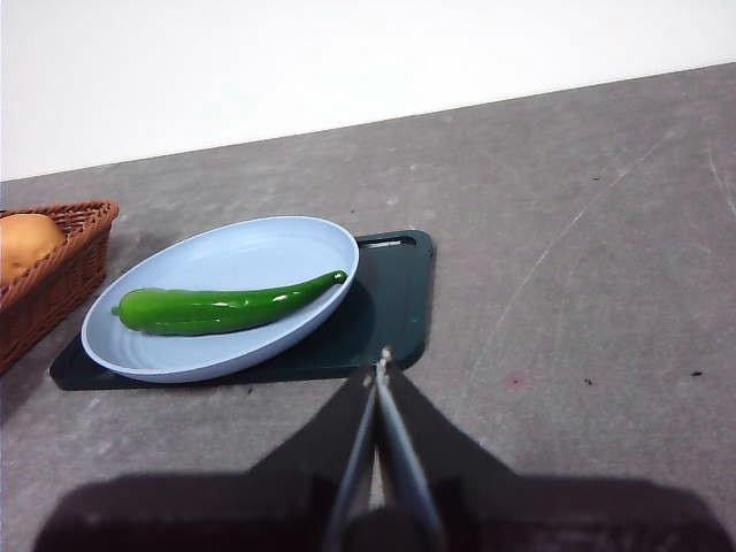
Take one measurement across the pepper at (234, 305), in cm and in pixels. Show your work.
True size ≈ 13.7 cm
Edges: (119, 316), (316, 298)
Size in the image = sqrt((316 - 119)^2 + (316 - 298)^2) = 198 px
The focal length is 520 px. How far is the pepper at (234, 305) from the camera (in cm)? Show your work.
Distance = focal length * true size / size in the image = 520 * 13.7 / 198 = 36.0 cm
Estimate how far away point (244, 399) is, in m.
0.316
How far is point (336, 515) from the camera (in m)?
0.076
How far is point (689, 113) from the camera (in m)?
0.543
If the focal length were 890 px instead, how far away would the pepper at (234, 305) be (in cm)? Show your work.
Distance = focal length * true size / size in the image = 890 * 13.7 / 198 = 61.6 cm
